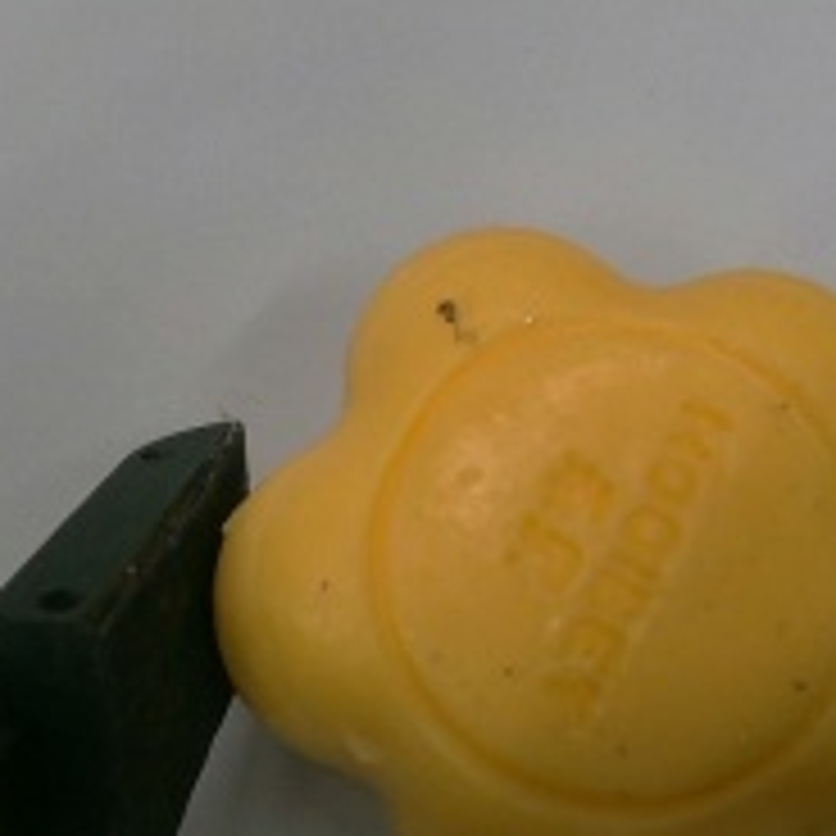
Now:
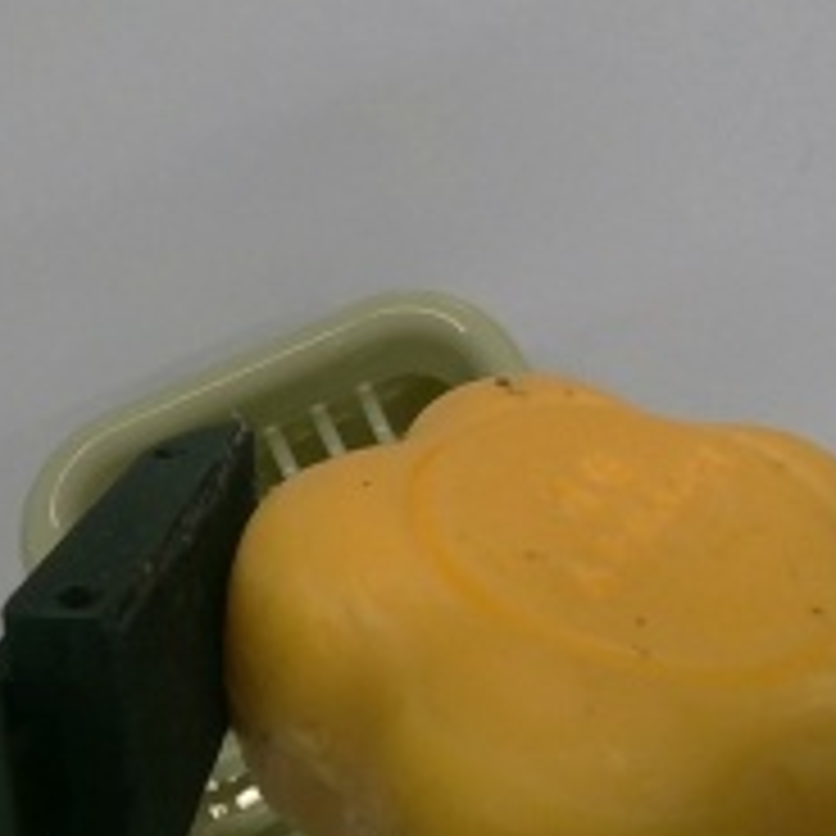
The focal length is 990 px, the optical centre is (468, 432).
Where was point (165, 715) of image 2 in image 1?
on the gripper
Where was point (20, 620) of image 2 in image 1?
on the gripper
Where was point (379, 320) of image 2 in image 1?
out of view
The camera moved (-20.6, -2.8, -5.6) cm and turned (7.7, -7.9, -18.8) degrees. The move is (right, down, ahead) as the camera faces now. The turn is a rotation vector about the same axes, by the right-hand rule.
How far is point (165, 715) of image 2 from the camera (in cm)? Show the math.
In image 1: it moves with the camera, so can't triangulate
Depth ≈ 7.2 cm
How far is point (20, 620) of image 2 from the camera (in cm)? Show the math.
In image 1: it moves with the camera, so can't triangulate
Depth ≈ 6.5 cm
